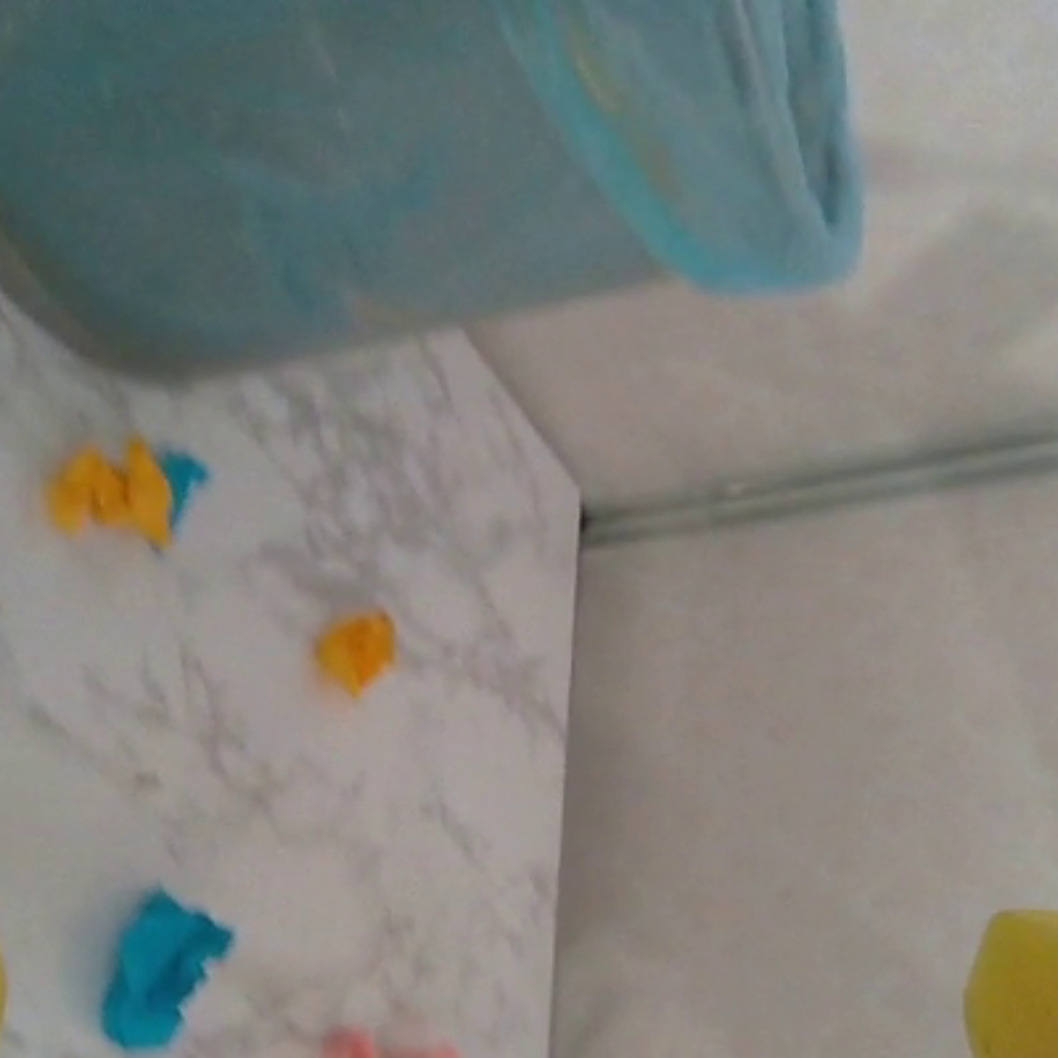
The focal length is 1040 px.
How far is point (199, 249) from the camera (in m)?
0.355
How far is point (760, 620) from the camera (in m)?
0.859
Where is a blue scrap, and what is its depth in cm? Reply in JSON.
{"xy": [170, 945], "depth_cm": 39.4}
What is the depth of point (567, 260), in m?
0.330
